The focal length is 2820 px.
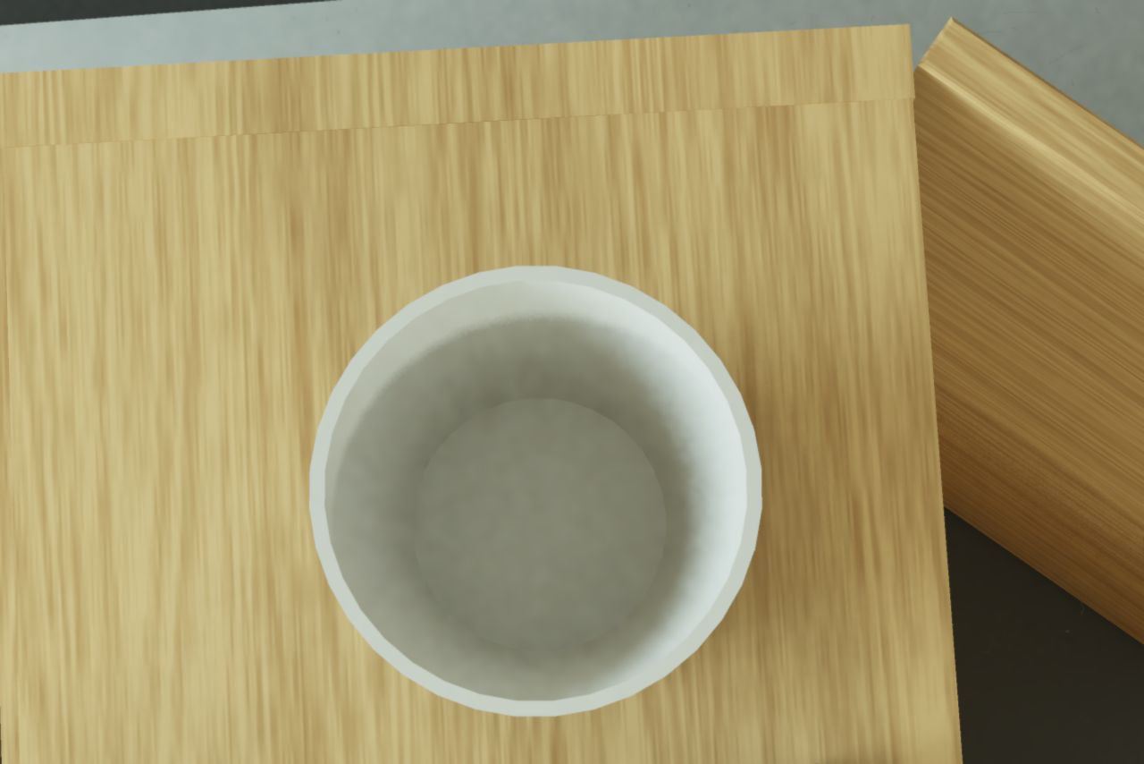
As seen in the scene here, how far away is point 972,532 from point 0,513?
1.935 ft

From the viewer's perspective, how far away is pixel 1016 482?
3.307 feet

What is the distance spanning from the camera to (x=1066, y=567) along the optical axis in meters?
1.09

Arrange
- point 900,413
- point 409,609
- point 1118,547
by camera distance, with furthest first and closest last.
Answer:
point 1118,547, point 900,413, point 409,609

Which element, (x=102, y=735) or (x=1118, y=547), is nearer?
(x=102, y=735)

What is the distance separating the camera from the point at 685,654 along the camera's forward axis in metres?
0.55

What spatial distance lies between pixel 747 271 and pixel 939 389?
0.32 metres

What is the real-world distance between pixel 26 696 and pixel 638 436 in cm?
14.8

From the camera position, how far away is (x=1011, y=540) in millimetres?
1118

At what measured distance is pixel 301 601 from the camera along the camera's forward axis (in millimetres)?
631

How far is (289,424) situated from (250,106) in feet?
0.24

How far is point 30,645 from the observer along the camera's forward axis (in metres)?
0.63

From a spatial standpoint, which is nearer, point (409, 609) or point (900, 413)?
point (409, 609)

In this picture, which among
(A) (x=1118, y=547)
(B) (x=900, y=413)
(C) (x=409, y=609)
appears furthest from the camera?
(A) (x=1118, y=547)

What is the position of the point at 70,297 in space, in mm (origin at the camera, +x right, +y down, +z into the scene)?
(-114, -19, 641)

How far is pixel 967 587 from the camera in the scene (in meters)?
1.14

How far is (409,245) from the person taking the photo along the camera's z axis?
64.3 cm

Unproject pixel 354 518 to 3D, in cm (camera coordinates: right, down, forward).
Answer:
(-4.5, 2.8, 57.8)

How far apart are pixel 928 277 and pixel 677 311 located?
199mm

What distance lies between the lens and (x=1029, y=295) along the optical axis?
769 millimetres

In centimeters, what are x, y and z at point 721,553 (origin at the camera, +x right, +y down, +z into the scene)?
(3.0, 3.4, 56.9)

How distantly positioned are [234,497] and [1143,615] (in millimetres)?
538
